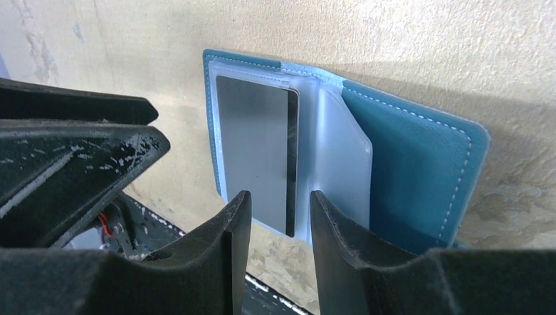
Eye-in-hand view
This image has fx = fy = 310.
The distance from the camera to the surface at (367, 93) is 12.3cm.
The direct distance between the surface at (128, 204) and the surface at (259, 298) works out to 20.8cm.
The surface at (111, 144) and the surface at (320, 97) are 8.9cm apart.
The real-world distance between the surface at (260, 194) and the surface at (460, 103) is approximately 11.1cm.
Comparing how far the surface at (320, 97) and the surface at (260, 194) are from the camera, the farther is the surface at (260, 194).
